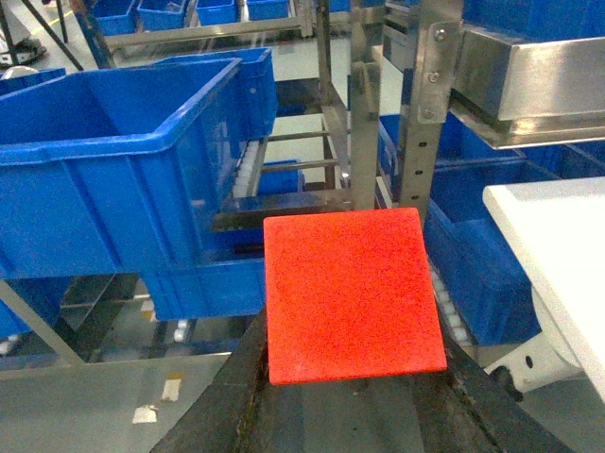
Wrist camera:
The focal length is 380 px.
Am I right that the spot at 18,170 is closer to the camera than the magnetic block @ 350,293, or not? no
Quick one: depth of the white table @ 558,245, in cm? 41 cm
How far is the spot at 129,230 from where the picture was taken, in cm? 42 cm
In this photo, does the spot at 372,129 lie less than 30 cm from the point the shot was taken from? no
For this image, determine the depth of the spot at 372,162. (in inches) 22 in
